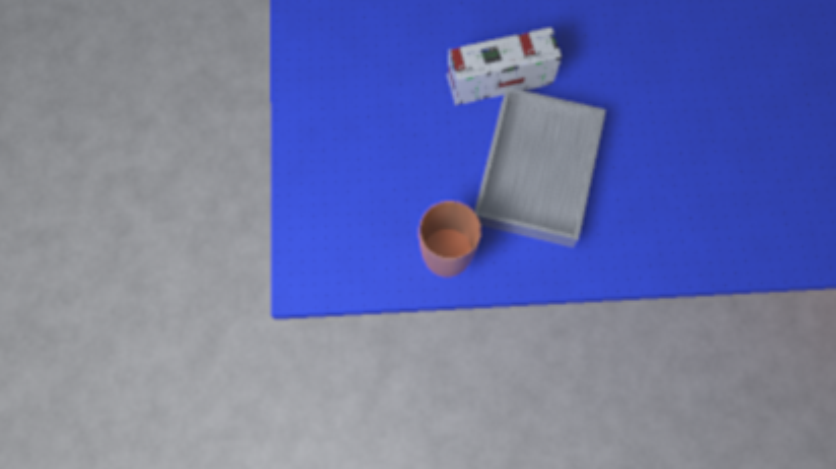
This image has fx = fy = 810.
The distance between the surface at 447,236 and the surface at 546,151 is 20.2 cm.
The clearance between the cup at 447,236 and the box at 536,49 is 19.8 cm.
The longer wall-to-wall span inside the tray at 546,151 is 19.6 cm.
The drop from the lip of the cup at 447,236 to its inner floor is 10.1 cm.
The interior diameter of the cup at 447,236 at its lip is 7.9 cm.
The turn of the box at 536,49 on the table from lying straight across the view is 14°.
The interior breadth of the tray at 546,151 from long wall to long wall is 13.9 cm.
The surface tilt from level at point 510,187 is 0°.
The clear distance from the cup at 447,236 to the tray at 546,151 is 2.1 cm.
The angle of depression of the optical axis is 72°.
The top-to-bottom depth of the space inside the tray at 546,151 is 3.2 cm.
